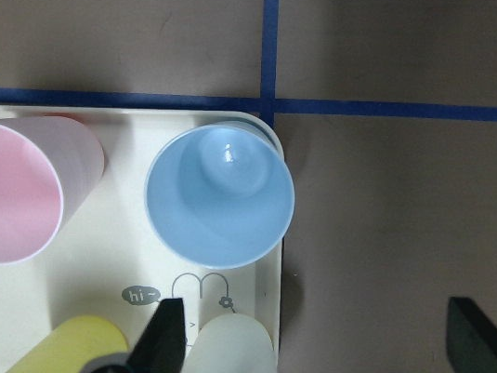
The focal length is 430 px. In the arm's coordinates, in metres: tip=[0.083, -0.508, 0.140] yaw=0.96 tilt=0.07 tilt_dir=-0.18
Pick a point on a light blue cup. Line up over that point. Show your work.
Light blue cup: pixel (221, 192)
Going straight down, the gripper lands at: (298, 193)
Gap right in the picture ≈ -0.054 m
Gap up in the picture ≈ 0.005 m
Picture right, in the arm's axes = (cos(yaw), sin(yaw)) = (cos(0.96), sin(0.96)) = (0.574, 0.819)
Picture up, in the arm's axes = (-sin(yaw), cos(yaw)) = (-0.819, 0.574)
Move = gap right * picture right + gap up * picture up = -0.054 * (0.574, 0.819) + 0.005 * (-0.819, 0.574) = (-0.035, -0.041) m
Target = tip + move = (0.083, -0.508) + (-0.035, -0.041) = (0.048, -0.549) m
Length of the move = sqrt((-0.035)^2 + (-0.041)^2) = 0.054 m
Lined up before moving (within 0.02 m)? 0.054 >= 0.02, so no
